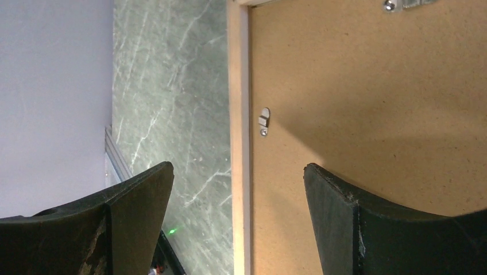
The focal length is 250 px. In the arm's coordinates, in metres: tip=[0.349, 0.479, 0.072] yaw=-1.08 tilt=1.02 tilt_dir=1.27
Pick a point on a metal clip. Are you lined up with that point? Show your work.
Metal clip: pixel (264, 117)
Going straight down, the gripper lands at: (286, 154)
Offset right in the picture ≈ -0.020 m
Offset up in the picture ≈ 0.024 m
Picture right, in the arm's axes = (cos(yaw), sin(yaw)) = (cos(-1.08), sin(-1.08)) = (0.471, -0.882)
Picture up, in the arm's axes = (-sin(yaw), cos(yaw)) = (0.882, 0.471)
Move = offset right * picture right + offset up * picture up = -0.020 * (0.471, -0.882) + 0.024 * (0.882, 0.471) = (0.012, 0.029) m
New position = tip + move = (0.349, 0.479) + (0.012, 0.029) = (0.361, 0.508) m
Length of the move = sqrt(0.012^2 + 0.029^2) = 0.031 m
Lined up (within 0.02 m)? 0.031 >= 0.02, so no
